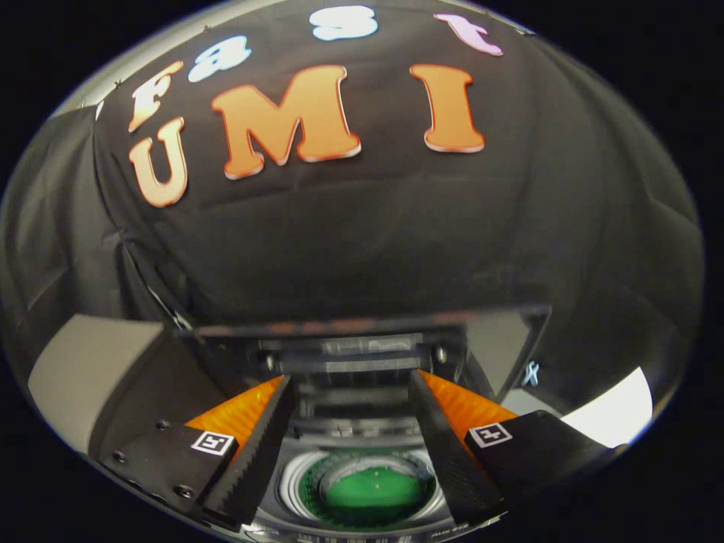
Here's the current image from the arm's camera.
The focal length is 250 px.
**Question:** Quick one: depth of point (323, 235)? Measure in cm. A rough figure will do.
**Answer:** Around 70cm

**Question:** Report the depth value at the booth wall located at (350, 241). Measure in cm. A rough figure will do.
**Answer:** Around 71cm

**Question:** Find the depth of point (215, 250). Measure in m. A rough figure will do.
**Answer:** Around 0.76m

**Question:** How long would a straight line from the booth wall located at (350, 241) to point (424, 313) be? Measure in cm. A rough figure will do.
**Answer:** Around 39cm

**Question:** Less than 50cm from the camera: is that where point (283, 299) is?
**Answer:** No

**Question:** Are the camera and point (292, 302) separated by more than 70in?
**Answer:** No

